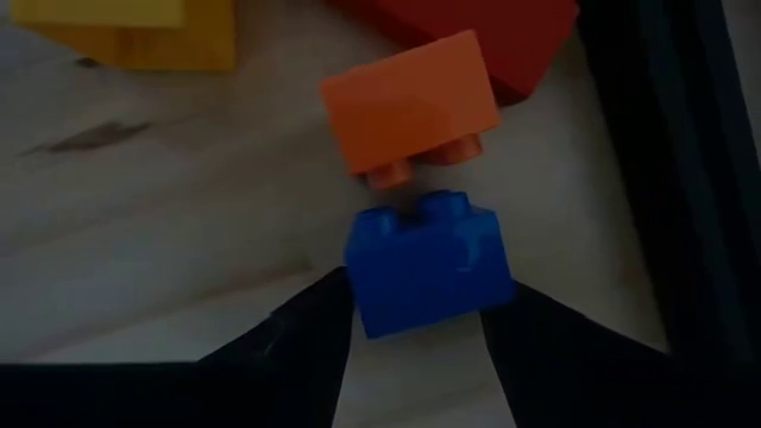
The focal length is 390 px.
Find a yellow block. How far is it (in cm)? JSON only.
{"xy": [137, 27], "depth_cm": 7.3}
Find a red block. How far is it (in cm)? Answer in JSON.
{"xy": [515, 45], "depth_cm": 8.8}
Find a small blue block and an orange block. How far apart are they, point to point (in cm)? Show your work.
Small blue block: pixel (428, 272), depth ≈ 8.0 cm
Orange block: pixel (410, 105), depth ≈ 7.4 cm
Gap across the image ≈ 3.3 cm
Depth gap = 8.0 - 7.4 = 0.6 cm
Distance = √(gap across the image² + depth gap²) = √(3.3² + 0.6²) = 3.4 cm
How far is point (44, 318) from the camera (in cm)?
10.5
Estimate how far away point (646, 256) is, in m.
0.112
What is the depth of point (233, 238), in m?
0.106
